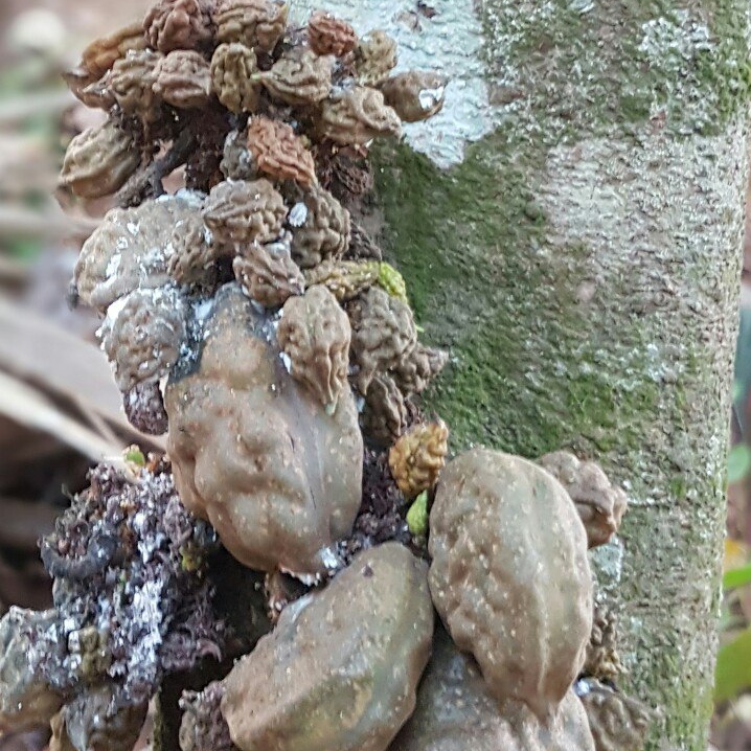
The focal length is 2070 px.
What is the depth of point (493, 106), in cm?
46.8
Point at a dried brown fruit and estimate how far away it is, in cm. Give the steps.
Position in the image: (262, 447)
Opposite edges: (212, 299), (312, 573)
Apparent size = √((312 − 212)² + (573 − 299)²) = 292 px
Physical size ≈ 6.0 cm
Distance from the camera = focal length × physical size / apparent size = 2070 × 6.0 / 292 = 42.5 cm
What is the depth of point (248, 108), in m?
0.451
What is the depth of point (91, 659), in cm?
47.2
